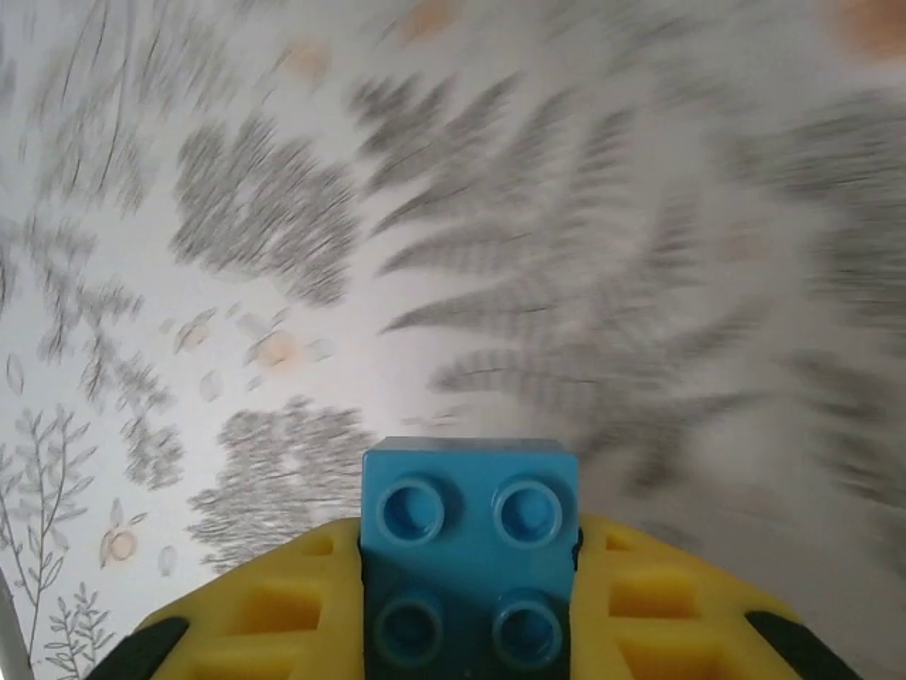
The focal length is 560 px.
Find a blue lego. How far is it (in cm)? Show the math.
Location: (470, 520)
Endpoints: (363, 558), (572, 558)
Apparent size = 572 - 363 = 209 px
True size: about 2.9 cm
Depth = focal length * true size / apparent size = 560 * 2.9 / 209 = 7.8 cm
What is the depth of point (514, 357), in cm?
16.5
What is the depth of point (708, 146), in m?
0.174
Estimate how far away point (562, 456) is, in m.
0.077
